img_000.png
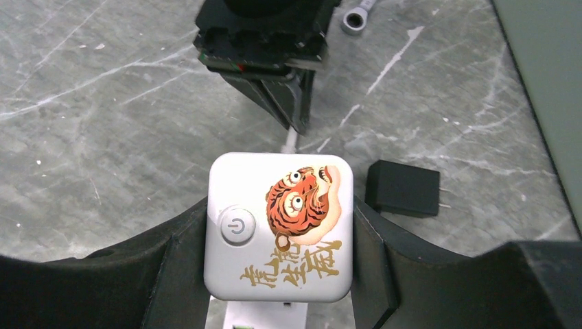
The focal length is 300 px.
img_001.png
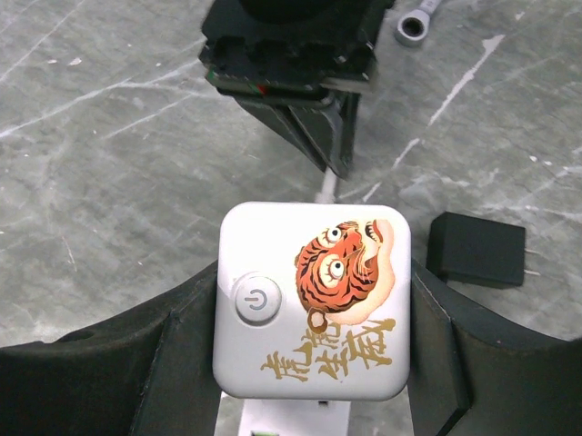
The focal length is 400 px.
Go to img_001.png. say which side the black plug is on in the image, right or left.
Right.

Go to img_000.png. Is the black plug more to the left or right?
Right.

